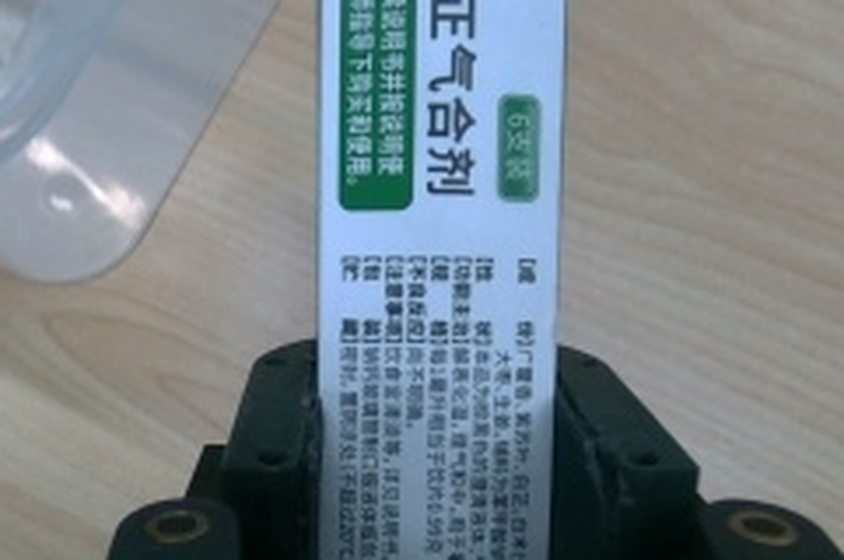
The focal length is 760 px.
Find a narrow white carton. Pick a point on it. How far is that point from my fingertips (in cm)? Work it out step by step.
Where the fingertips would meet: pixel (415, 397), depth: about 11.2 cm
Narrow white carton: pixel (443, 1), depth: about 8.9 cm
Ahead = object depth - fingertip depth = 8.9 - 11.2 = -2.3 cm
Right of the fingertips: about 0.1 cm
Down from the fingertips: about -4.8 cm
Distance = sqrt(ahead^2 + right^2 + down^2) = sqrt((-2.3)^2 + 0.1^2 + (-4.8)^2) = 5.3 cm
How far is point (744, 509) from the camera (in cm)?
7.4
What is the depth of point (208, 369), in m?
0.23
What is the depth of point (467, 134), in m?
0.09
